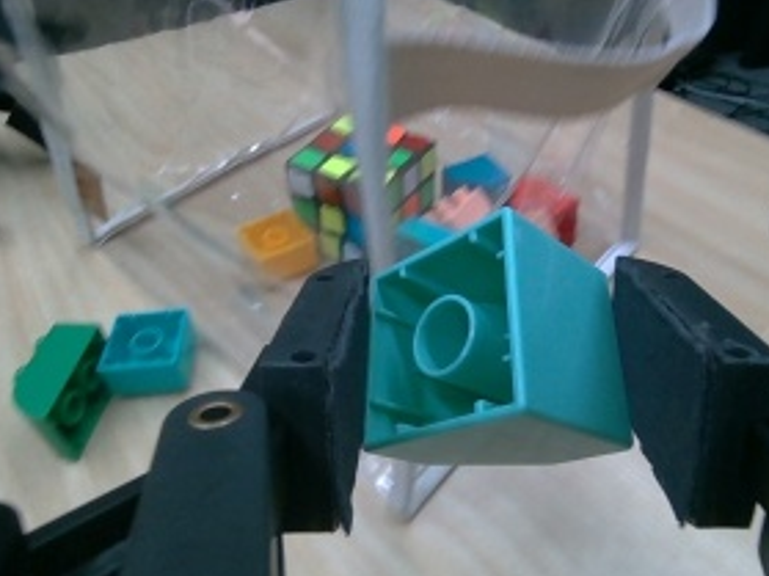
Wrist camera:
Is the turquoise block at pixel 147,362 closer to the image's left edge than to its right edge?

Yes

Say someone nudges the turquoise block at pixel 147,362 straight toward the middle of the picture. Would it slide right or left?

Right

